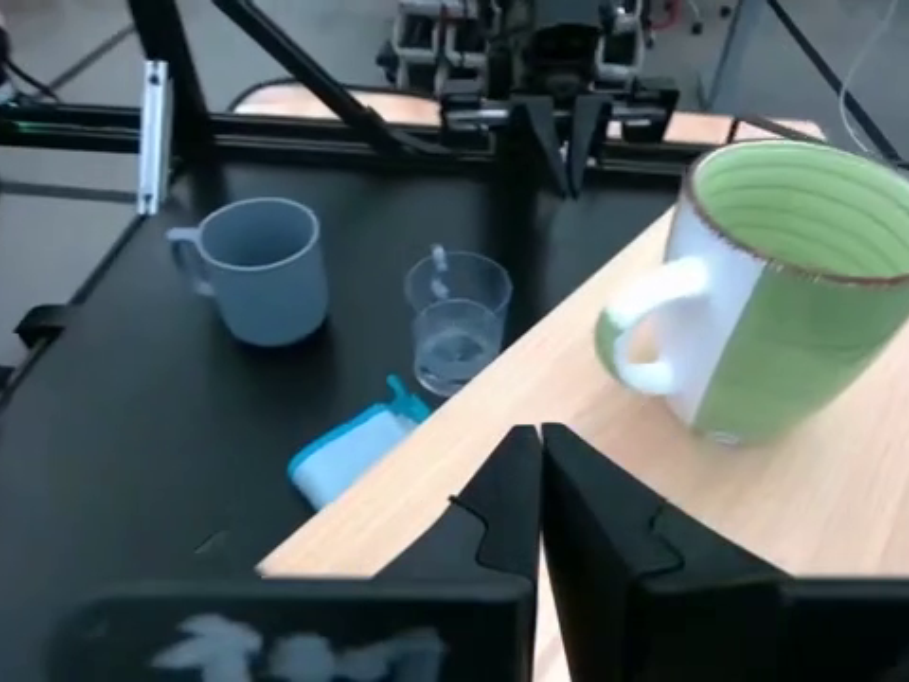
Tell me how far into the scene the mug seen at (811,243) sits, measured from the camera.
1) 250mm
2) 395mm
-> 1) 250mm
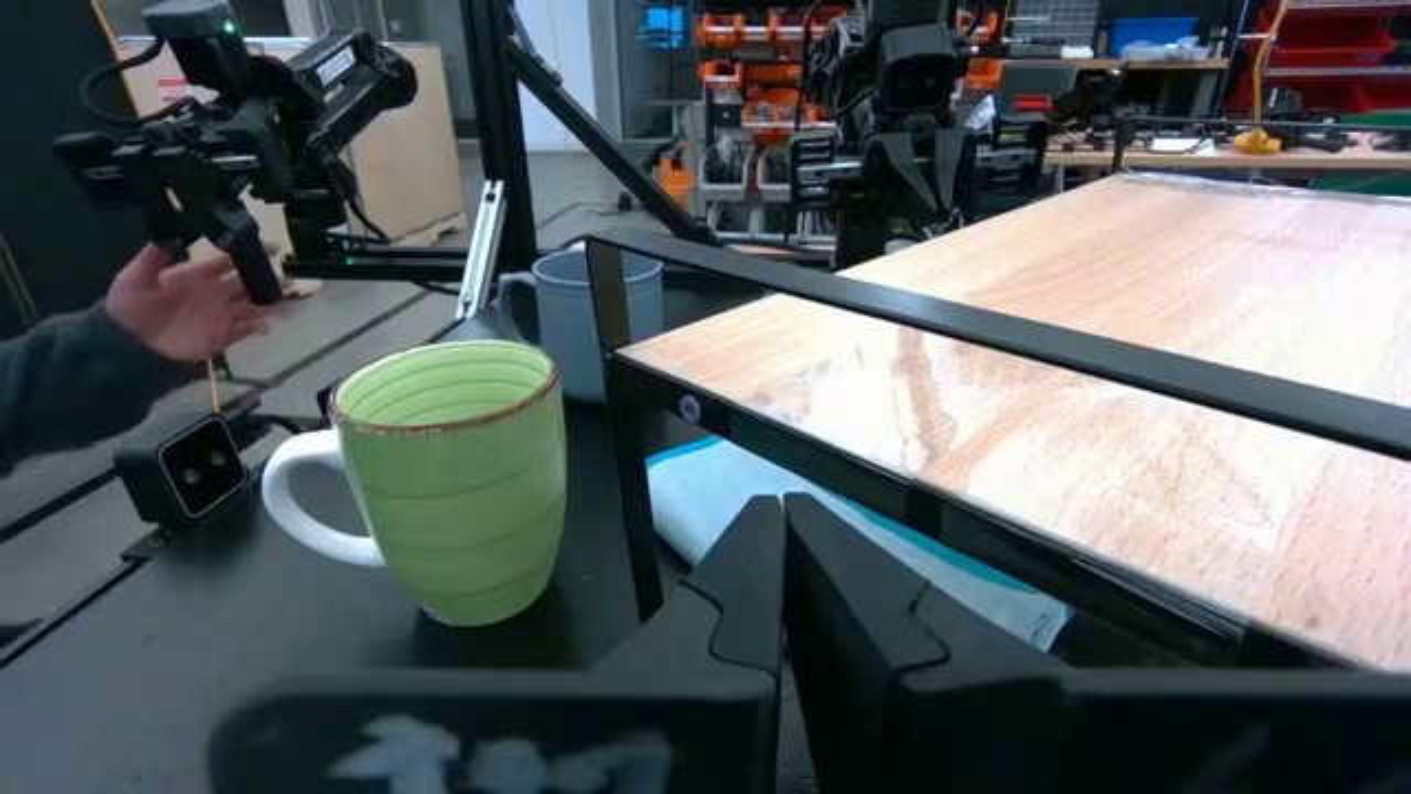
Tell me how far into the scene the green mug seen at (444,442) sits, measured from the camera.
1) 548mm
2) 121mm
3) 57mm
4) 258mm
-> 4) 258mm
